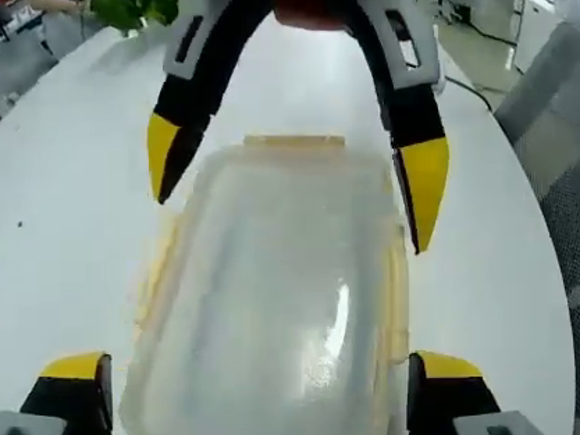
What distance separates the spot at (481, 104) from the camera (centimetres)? That's 29.7 cm.
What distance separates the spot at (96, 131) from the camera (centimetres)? That's 39.5 cm.
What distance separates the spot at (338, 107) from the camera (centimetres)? That's 31.7 cm.
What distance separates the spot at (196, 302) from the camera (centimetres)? That's 21.0 cm.
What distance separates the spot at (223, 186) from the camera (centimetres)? That's 26.3 cm.
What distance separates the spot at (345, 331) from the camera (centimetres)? That's 18.4 cm.
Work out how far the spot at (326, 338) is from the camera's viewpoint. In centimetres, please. 18.3 cm.
